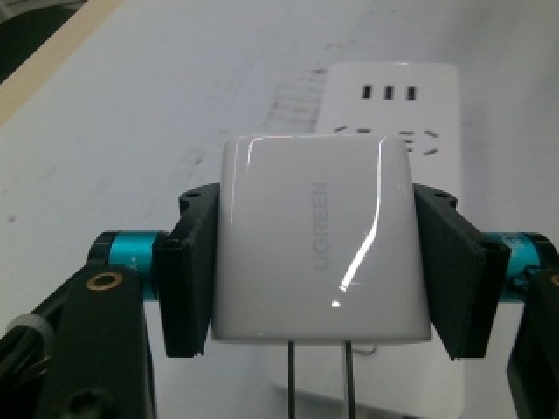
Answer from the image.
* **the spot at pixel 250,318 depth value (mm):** 86
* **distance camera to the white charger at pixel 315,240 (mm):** 88
